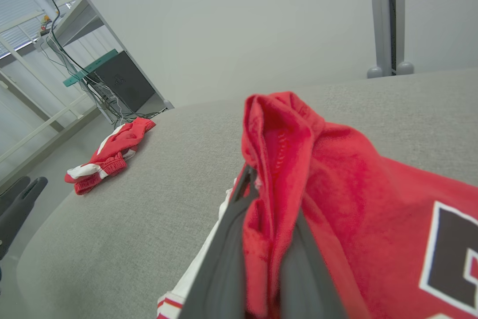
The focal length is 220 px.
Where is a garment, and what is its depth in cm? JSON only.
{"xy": [117, 149], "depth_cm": 41.6}
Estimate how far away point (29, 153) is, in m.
2.304
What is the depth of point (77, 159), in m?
1.858
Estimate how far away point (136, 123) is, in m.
0.566
